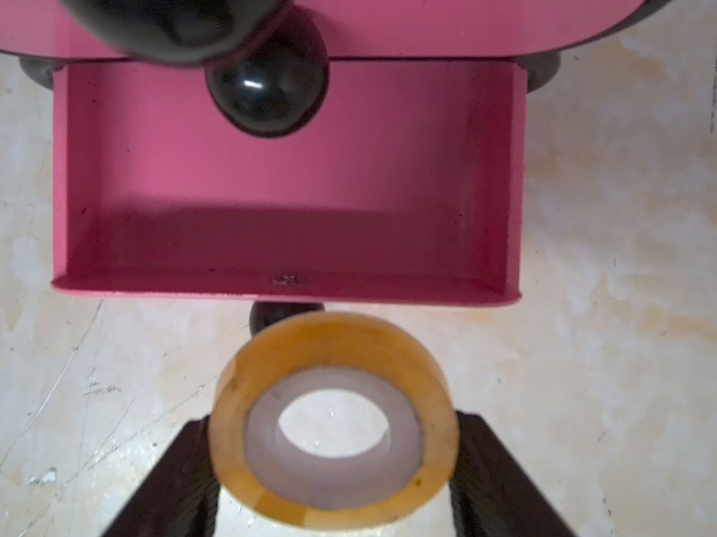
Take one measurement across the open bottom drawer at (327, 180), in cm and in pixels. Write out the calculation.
True span ≈ 17.7 cm
Edges: (54, 178), (522, 183)
Apparent span = √((522 − 54)² + (183 − 178)²) = 468 px
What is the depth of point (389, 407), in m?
0.092
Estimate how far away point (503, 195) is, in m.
0.158
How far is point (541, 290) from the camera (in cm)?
20.0
